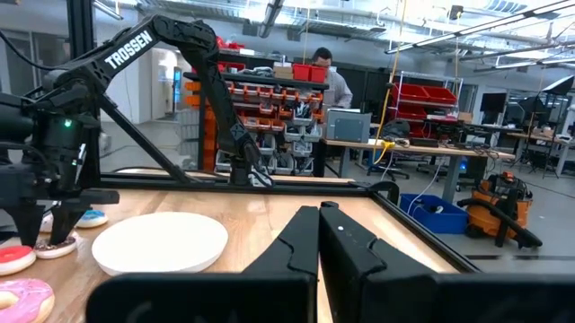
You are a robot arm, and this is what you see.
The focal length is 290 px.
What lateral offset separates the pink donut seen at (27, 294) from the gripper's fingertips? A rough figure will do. 29 cm to the left
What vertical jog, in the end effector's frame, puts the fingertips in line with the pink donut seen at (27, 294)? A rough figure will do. 18 cm down
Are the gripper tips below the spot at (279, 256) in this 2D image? No
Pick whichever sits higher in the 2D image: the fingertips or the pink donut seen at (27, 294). The fingertips
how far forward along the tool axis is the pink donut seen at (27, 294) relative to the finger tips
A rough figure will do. Roughly 14 cm
